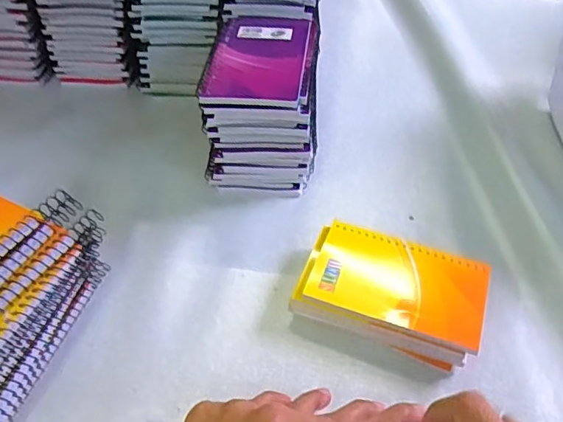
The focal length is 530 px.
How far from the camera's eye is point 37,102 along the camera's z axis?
0.63m

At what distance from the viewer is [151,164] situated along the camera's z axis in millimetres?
549

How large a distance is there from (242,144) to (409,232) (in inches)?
6.76

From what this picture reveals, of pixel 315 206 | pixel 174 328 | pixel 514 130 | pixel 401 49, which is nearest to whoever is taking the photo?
pixel 174 328

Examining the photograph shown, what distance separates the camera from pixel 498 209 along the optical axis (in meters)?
0.49

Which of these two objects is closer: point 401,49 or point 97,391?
point 97,391

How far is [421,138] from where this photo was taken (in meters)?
0.57

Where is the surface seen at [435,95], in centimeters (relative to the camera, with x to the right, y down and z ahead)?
(17.8, -13.4, 61.3)

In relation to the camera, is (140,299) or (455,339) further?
(140,299)

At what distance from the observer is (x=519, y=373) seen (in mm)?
386

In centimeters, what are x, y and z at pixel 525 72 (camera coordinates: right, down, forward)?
(30.1, -17.1, 65.5)

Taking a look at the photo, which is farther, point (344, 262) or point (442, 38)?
point (442, 38)

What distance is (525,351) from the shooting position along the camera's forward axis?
0.40 metres

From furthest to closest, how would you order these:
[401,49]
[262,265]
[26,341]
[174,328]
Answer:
[401,49], [262,265], [174,328], [26,341]

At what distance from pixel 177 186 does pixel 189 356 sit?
0.19m

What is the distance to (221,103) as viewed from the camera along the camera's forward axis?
438 mm

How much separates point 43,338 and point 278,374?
0.17 metres

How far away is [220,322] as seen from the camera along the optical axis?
1.363ft

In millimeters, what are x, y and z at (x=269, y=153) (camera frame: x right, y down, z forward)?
(-11, -53, 490)

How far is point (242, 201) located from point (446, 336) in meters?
0.23

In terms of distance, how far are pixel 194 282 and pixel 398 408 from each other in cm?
21.4

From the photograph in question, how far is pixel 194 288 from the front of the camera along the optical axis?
0.44 m

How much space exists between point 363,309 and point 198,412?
16.5 centimetres
